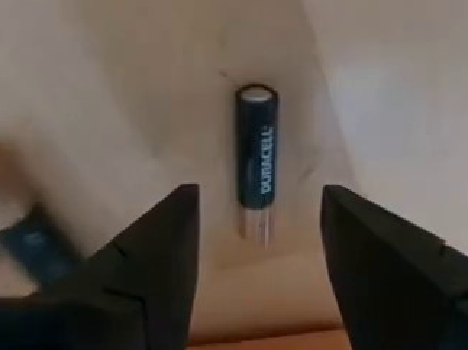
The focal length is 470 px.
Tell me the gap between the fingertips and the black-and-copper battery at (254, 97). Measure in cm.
about 2.4 cm

